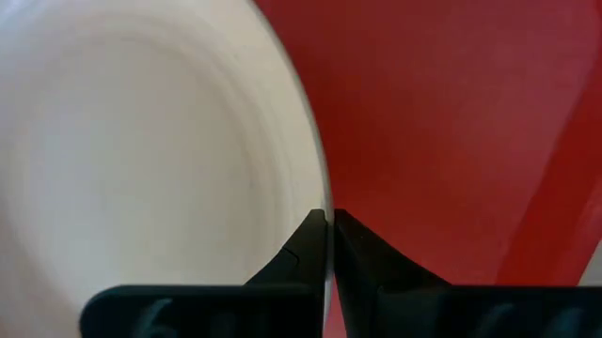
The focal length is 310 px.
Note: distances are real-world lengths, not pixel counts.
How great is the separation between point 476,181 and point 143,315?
160 mm

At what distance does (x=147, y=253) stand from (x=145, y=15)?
0.110 metres

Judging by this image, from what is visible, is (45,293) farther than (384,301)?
Yes

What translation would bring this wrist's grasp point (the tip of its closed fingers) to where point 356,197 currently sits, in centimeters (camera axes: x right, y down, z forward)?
(1.8, -0.5, 5.1)

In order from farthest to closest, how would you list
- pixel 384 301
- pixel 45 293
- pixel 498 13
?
pixel 45 293 > pixel 498 13 > pixel 384 301

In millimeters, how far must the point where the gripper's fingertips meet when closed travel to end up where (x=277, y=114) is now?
48

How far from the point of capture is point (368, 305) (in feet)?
0.213

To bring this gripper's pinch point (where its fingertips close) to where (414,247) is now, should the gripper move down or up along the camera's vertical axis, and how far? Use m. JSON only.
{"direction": "down", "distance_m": 0.022}

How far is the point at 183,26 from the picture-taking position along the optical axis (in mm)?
125

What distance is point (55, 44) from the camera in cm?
14.0

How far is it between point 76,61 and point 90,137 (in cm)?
3.6

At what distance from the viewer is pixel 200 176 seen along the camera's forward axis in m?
0.141

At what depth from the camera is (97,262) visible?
15.4cm

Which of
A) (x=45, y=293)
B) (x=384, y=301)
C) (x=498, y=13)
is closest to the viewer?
(x=384, y=301)

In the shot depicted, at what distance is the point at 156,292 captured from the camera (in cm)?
3.5

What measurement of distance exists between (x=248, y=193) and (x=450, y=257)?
11.2 centimetres

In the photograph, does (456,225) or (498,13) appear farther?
(456,225)

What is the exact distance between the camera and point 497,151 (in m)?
0.149

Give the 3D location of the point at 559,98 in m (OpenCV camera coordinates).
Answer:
(0.116, -0.034, 0.137)

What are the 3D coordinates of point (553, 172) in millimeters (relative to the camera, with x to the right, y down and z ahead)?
(115, 0, 138)

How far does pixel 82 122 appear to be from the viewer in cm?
14.6

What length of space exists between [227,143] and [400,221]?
9.7 cm

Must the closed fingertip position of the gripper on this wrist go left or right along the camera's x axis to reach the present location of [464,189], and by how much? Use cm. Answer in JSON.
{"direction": "right", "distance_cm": 7.2}

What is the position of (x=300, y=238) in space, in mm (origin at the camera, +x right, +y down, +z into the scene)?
(-1, 18, 80)

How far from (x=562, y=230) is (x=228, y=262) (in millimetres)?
150

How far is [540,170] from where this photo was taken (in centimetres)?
14.3
